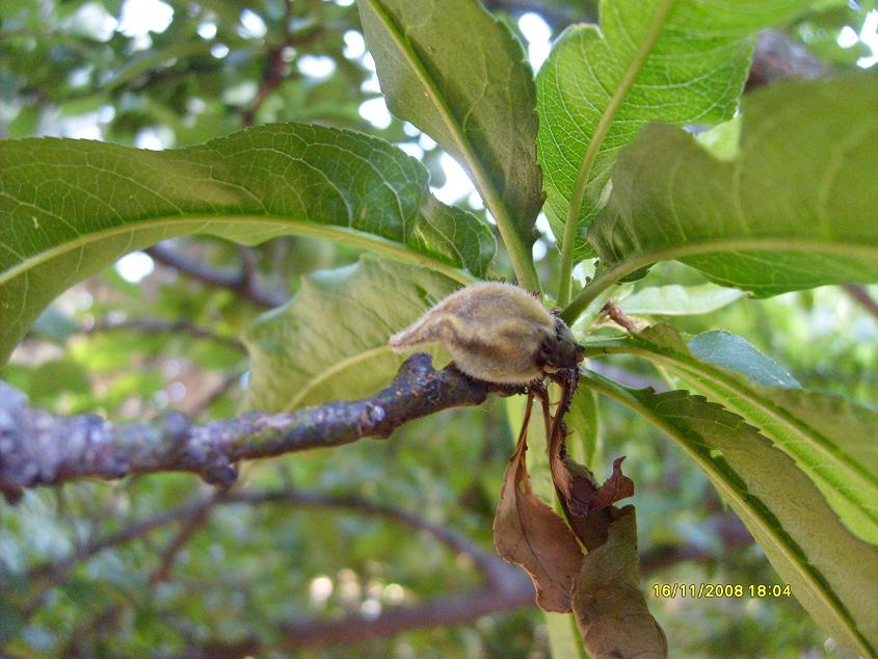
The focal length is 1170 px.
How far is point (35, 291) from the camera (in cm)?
19.7
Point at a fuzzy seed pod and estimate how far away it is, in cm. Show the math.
Pixel: (496, 334)
Edges: (392, 336), (581, 348)
Size in pixels = √((581 − 392)² + (348 − 336)²) = 189 px
Real size ≈ 2.9 cm
Depth = focal length × real size ÷ size in pixels = 1170 × 2.9 ÷ 189 = 18.0 cm
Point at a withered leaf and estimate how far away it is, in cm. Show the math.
Pixel: (535, 536)
Edges: (519, 439), (566, 611)
Size in pixels = √((566 − 519)² + (611 − 439)²) = 178 px
Real size ≈ 2.9 cm
Depth = focal length × real size ÷ size in pixels = 1170 × 2.9 ÷ 178 = 19.1 cm
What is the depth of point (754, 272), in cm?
17.8
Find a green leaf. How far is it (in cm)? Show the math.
Pixel: (337, 335)
Edges: (245, 401), (434, 272)
Size in pixels = √((434 − 245)² + (401 − 272)²) = 229 px
Real size ≈ 4.4 cm
Depth = focal length × real size ÷ size in pixels = 1170 × 4.4 ÷ 229 = 22.5 cm
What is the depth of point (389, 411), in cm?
19.6
